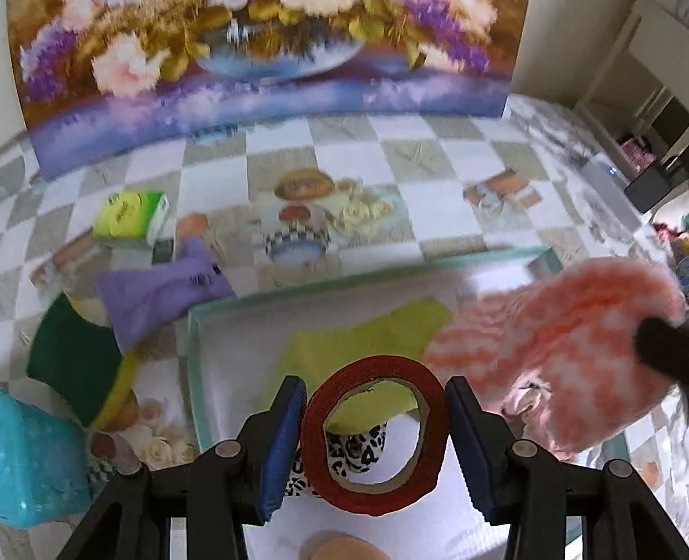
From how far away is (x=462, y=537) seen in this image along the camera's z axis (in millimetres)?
173

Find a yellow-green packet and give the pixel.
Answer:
[130, 215]

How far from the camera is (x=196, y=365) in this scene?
0.197 metres

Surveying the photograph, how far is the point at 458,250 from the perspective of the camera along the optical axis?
0.280m

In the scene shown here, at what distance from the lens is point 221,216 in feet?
0.899

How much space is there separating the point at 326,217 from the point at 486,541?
11.12 inches

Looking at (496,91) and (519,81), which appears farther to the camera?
(519,81)

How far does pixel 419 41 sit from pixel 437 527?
439 millimetres

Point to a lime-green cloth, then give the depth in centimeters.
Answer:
(357,346), 22.1 centimeters

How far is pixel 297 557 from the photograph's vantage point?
0.162m

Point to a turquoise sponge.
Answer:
(19, 465)

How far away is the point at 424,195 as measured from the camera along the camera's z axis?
0.301 m

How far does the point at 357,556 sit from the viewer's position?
157 millimetres

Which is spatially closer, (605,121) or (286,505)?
(286,505)

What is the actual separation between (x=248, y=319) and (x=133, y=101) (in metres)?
0.268

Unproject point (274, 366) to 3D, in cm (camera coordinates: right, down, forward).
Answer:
(-4.8, 5.7, 22.0)

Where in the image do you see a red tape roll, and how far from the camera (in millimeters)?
(374, 434), 178 millimeters

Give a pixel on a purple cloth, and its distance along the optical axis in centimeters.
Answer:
(169,288), 20.6 centimeters

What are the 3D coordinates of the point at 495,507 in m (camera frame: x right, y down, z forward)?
(0.033, 0.050, 0.057)

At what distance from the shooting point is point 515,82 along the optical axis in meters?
0.421

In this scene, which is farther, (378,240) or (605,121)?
(605,121)

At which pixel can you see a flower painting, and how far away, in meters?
(263, 27), 0.256 meters

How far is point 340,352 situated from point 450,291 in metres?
0.103
